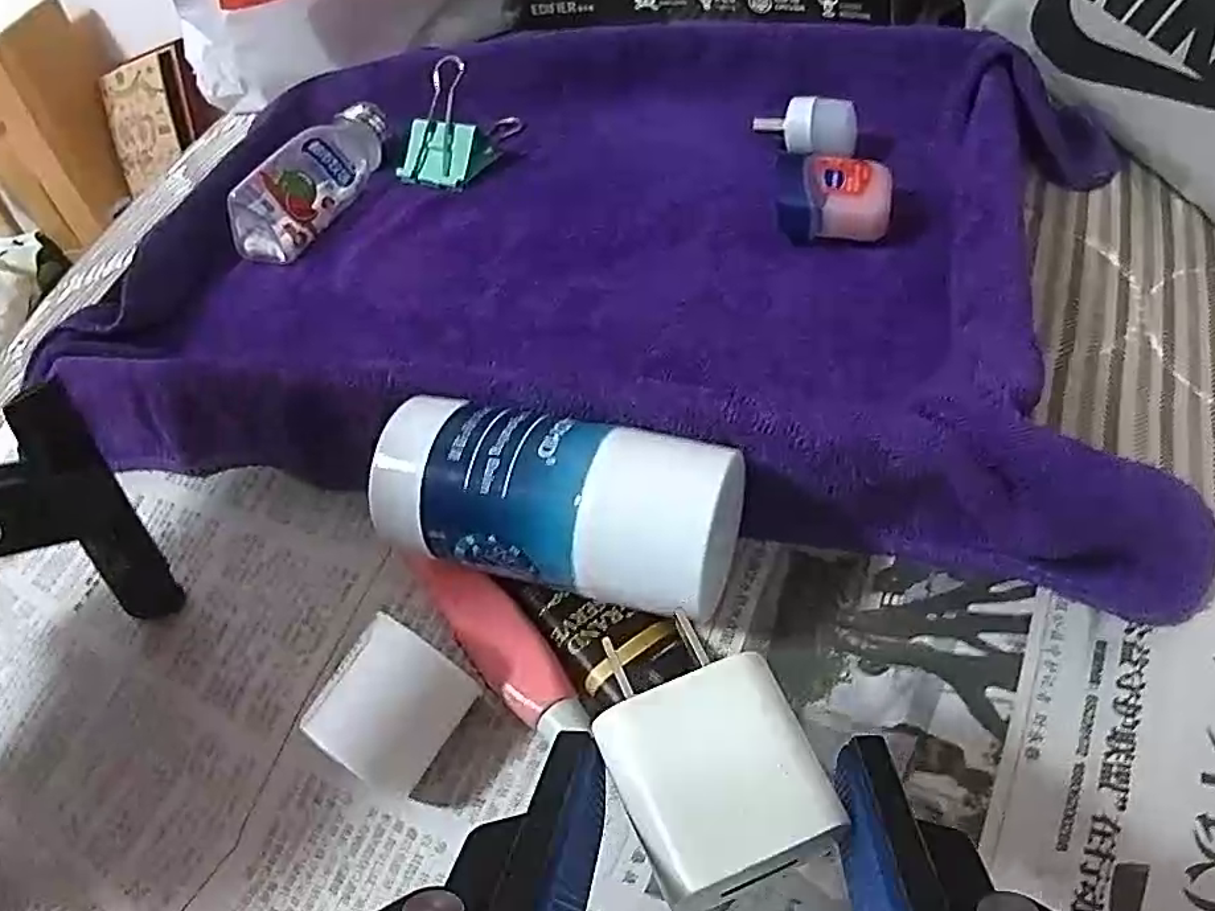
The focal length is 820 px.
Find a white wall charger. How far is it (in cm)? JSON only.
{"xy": [717, 776], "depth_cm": 10.3}
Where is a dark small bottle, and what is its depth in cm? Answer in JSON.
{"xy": [604, 644], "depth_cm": 17.1}
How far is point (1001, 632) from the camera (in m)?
0.168
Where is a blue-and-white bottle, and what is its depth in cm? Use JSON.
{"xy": [558, 505], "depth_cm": 15.2}
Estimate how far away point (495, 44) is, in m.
0.298
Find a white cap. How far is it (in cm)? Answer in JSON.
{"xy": [390, 717], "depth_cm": 15.2}
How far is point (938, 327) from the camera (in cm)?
21.2
